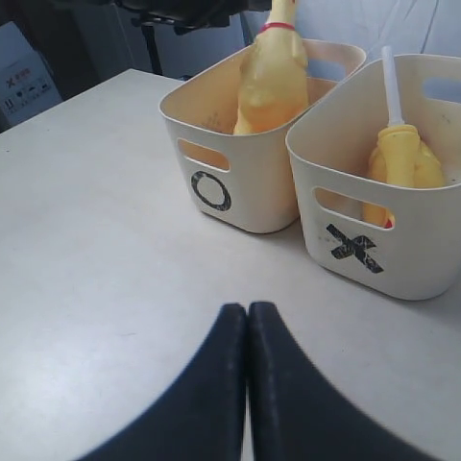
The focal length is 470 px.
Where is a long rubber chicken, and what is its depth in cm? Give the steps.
Pixel: (273, 93)
Edges: (241, 64), (305, 71)
Size in pixels = √((305 - 241)² + (71 - 64)²) = 64 px
Actual size ≈ 7.2 cm
Depth = focal length × actual size / size in pixels = 470 × 7.2 / 64 = 52.9 cm
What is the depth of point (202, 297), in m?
0.494
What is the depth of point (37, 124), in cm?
91.1
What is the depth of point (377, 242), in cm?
41.2
